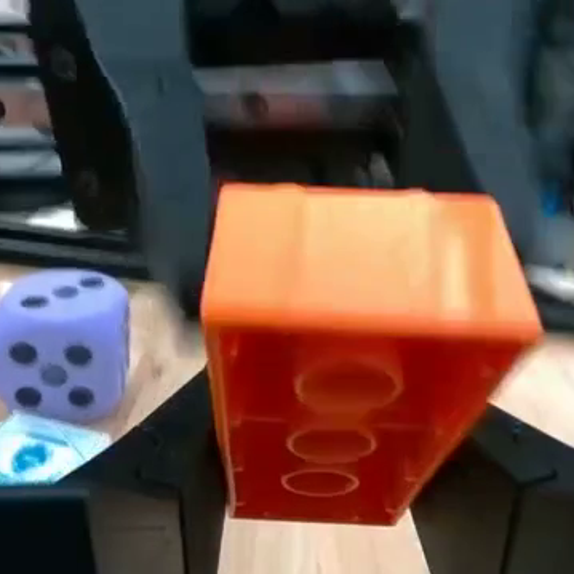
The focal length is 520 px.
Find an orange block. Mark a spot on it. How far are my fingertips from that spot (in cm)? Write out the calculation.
Where the fingertips would meet: at (308, 378), depth: about 10.9 cm
Orange block: at (371, 322), depth: about 5.3 cm
Forward = object depth - fingertip depth = 5.3 - 10.9 = -5.6 cm
Right of the fingertips: about 0.1 cm
Down from the fingertips: about -1.5 cm
Distance = sqrt(forward^2 + right^2 + down^2) = sqrt((-5.6)^2 + 0.1^2 + (-1.5)^2) = 5.8 cm
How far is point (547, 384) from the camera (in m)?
0.46
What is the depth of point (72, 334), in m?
0.32
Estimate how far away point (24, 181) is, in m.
0.14
